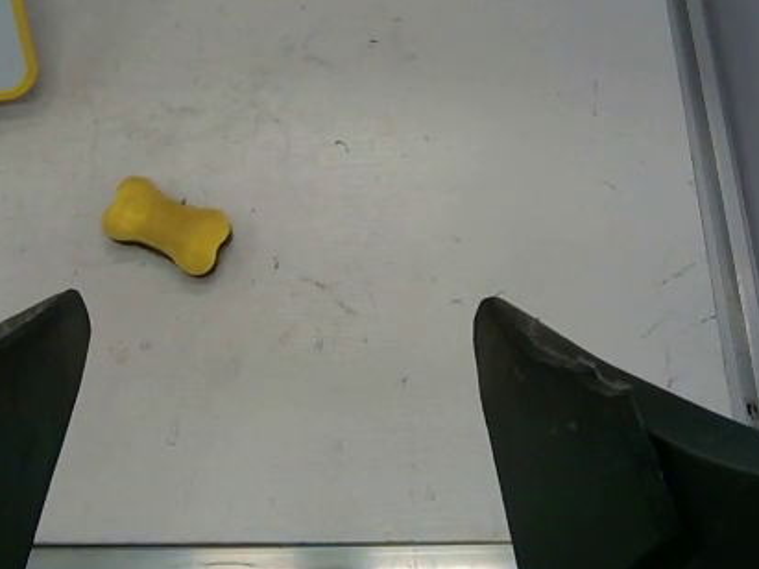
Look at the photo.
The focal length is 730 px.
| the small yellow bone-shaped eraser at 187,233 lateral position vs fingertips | left by 6.5 centimeters |
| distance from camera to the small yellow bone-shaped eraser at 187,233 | 41.7 centimeters |
